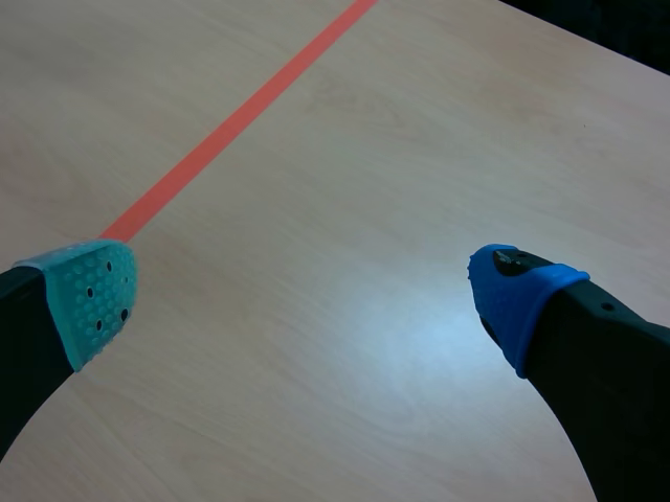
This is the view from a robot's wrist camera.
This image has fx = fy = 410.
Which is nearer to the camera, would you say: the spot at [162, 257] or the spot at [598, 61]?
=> The spot at [162, 257]
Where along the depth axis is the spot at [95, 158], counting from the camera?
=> Approx. 34.3 cm
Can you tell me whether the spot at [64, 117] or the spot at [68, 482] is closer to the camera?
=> The spot at [68, 482]
